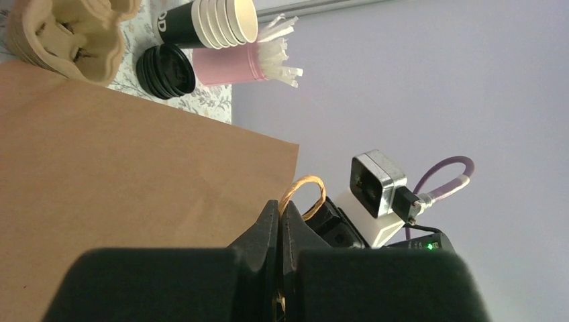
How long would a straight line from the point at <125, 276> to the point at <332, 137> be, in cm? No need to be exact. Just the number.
78
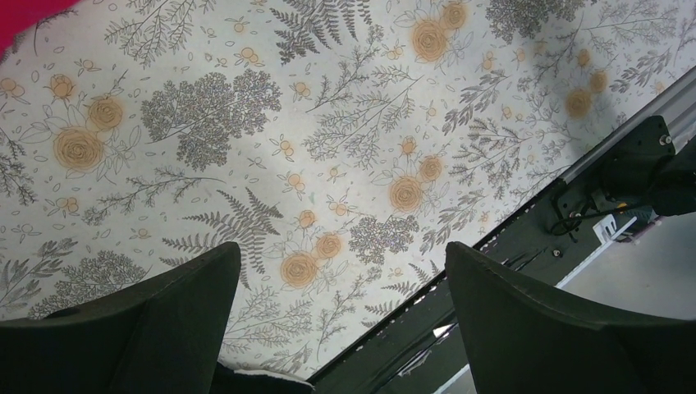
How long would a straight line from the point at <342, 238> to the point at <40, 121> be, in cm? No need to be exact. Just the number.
30
